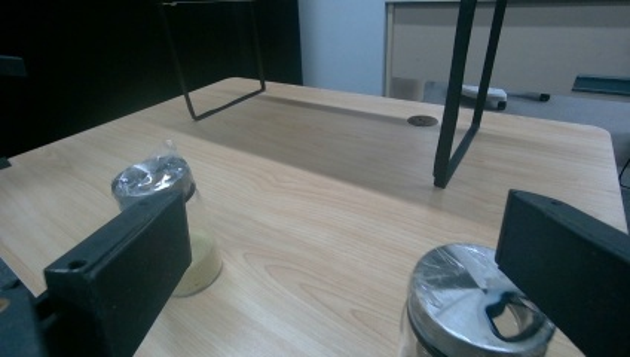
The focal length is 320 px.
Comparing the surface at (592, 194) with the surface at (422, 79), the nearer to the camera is the surface at (592, 194).
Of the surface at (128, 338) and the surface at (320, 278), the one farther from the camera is the surface at (320, 278).
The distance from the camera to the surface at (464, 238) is 0.327 m.
